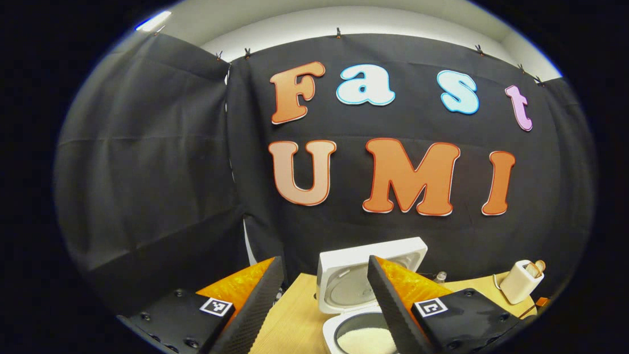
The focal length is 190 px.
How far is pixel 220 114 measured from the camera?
801 millimetres

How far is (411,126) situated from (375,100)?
17.6 cm

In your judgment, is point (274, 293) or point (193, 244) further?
point (193, 244)

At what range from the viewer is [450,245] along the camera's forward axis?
0.54 m

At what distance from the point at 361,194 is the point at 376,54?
0.68 metres

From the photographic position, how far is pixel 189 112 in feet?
1.99

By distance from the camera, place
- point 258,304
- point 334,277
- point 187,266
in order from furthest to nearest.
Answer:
point 187,266 → point 334,277 → point 258,304

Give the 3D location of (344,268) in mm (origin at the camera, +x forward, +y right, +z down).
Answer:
(264, 49, 173)

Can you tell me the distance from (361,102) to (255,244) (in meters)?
0.94

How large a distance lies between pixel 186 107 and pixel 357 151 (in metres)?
0.75

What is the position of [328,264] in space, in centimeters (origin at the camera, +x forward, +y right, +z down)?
(25.8, 2.1, 15.8)

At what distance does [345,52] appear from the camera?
616 mm

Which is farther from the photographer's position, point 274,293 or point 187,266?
point 187,266

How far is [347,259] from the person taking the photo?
267 mm

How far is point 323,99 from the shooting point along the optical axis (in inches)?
26.44

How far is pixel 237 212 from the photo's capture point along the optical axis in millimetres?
853

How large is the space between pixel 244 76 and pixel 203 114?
0.35 meters

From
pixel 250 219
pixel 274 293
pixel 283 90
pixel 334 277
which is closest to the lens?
pixel 274 293

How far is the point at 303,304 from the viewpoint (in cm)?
52.4

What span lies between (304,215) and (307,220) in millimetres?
33

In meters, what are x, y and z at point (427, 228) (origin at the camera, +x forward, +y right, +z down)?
(0.576, 0.432, 0.222)

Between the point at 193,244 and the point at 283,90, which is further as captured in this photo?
the point at 283,90

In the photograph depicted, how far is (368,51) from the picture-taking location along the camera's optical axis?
0.58 metres
